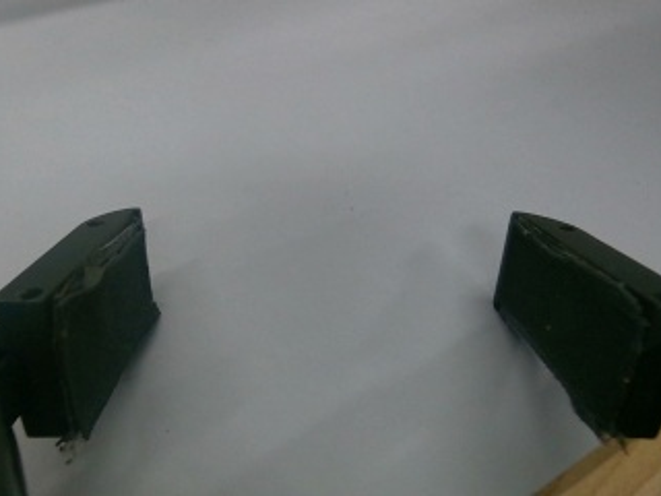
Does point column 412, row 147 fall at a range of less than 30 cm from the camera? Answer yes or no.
Yes.

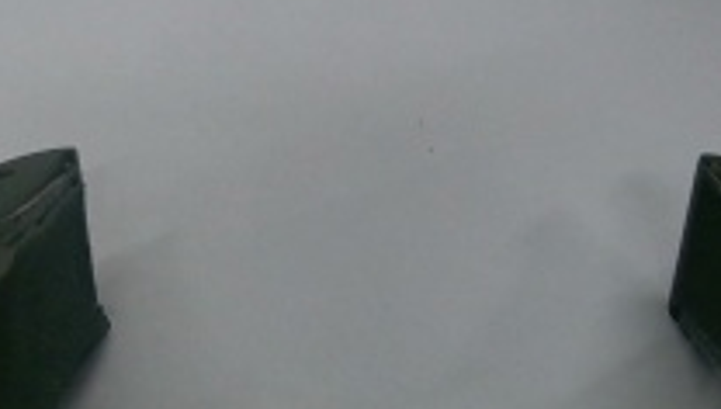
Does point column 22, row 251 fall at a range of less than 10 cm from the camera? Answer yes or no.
Yes.

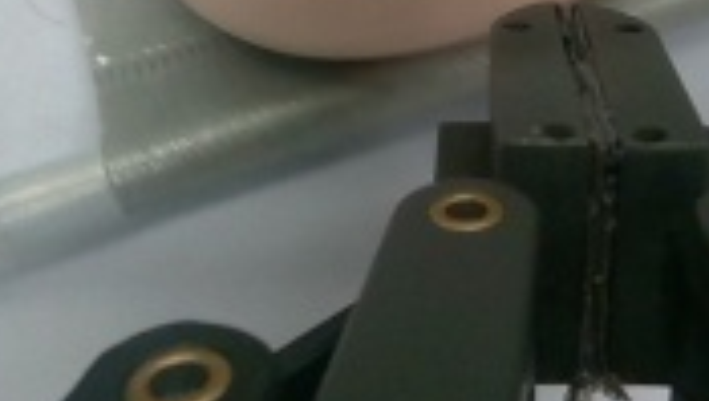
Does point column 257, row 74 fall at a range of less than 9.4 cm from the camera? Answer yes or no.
No.

